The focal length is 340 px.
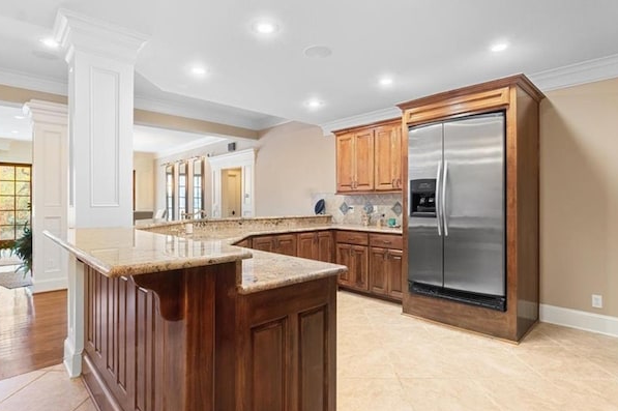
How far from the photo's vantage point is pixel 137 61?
129 inches

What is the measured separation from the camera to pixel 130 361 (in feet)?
5.47

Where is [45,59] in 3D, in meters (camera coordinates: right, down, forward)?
(-2.90, -1.60, 3.67)

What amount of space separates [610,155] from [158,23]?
417cm

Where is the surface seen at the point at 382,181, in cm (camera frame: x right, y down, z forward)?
(102, -33, 477)

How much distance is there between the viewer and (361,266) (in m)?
4.56

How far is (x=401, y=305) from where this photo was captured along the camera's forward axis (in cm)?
419

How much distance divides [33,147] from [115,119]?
3047 mm

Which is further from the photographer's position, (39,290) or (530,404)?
(39,290)

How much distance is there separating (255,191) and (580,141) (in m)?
5.27

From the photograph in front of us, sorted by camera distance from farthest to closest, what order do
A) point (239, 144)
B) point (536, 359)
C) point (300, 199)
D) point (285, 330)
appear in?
point (239, 144) → point (300, 199) → point (536, 359) → point (285, 330)

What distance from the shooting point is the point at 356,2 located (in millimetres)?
2340

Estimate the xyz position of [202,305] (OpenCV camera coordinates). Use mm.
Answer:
(-400, 376, 1267)

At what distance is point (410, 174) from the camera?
146 inches

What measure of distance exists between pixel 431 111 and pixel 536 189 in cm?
139

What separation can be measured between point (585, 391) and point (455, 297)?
1.20m

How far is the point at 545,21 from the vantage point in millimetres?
2575

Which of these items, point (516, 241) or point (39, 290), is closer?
point (516, 241)

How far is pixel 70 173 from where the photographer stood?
8.48 feet

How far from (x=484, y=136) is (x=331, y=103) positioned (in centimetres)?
211

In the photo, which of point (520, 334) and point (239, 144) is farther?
point (239, 144)

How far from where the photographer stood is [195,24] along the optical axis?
2595 millimetres

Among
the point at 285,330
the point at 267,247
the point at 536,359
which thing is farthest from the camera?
the point at 267,247
